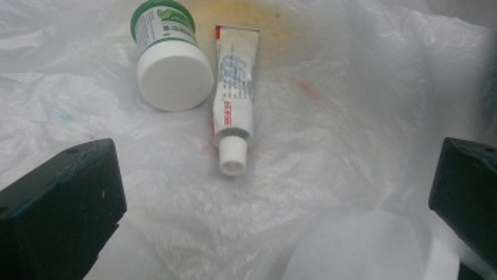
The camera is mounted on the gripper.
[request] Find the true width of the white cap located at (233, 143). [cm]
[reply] 1.4 cm
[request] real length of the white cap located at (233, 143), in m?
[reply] 0.021 m
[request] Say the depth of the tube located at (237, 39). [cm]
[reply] 22.6 cm
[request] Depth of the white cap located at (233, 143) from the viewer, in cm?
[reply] 16.7 cm
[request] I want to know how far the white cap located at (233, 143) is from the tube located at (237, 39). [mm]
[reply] 101 mm
